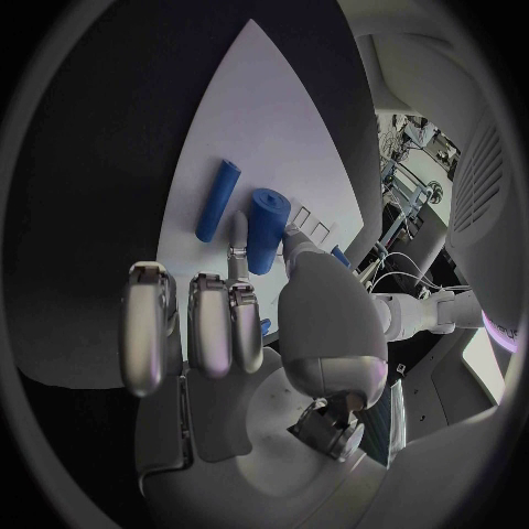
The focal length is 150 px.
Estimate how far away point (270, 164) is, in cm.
11.2
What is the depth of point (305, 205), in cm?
16.5
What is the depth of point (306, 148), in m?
0.118
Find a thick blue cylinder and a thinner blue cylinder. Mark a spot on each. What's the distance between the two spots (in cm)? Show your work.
Thick blue cylinder: at (266, 228), depth ≈ 11.4 cm
Thinner blue cylinder: at (216, 200), depth ≈ 9.7 cm
Difference in the image plane ≈ 3.8 cm
Depth difference = 11.4 - 9.7 = 1.7 cm
Total distance = √(difference in the image plane² + depth difference²) = √(3.8² + 1.7²) = 4.2 cm
